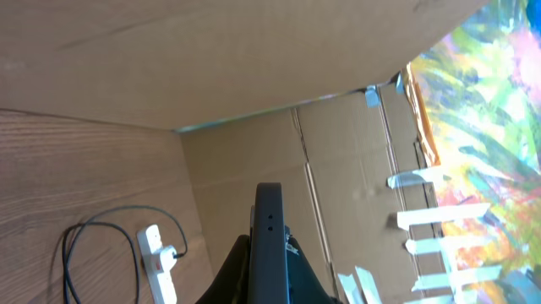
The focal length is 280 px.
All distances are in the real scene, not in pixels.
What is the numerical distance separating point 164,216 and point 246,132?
0.401 meters

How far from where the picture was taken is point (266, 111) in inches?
38.80

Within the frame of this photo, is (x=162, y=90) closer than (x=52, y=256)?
No

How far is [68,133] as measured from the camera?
495mm

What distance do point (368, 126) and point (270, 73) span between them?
1.763ft

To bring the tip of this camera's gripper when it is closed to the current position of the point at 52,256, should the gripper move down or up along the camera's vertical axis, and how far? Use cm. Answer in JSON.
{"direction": "down", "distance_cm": 12.2}

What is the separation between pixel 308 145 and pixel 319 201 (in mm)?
205

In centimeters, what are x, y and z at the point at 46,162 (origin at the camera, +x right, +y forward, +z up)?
(-35.9, 43.4, -1.6)

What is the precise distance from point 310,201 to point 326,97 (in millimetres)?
374

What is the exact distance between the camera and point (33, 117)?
1.414 feet

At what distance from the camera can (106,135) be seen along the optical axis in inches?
23.57

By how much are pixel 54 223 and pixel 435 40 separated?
782 mm

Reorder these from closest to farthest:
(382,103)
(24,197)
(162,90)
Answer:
(24,197), (162,90), (382,103)

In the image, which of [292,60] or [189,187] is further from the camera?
[189,187]

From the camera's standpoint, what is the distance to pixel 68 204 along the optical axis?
0.459 m

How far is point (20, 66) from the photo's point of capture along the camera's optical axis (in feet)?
0.954

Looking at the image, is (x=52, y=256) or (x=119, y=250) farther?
(x=119, y=250)

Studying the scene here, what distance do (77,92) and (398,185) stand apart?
3.109 feet

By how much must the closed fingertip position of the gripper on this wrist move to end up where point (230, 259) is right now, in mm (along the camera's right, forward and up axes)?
(-10, -22, 5)

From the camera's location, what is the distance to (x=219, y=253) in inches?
40.12

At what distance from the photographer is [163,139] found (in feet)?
2.869

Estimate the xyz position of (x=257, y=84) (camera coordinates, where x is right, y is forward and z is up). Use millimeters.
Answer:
(-31, 616, 154)

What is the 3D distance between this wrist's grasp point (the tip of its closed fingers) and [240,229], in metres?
0.956

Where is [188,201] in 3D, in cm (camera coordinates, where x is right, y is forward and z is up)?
(-29.1, 95.9, -17.1)

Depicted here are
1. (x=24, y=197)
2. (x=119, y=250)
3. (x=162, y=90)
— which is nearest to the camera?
(x=24, y=197)

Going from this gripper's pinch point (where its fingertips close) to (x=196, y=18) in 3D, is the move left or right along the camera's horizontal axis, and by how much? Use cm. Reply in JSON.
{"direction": "left", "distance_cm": 7.8}

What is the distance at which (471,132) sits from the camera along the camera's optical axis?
3.104 ft
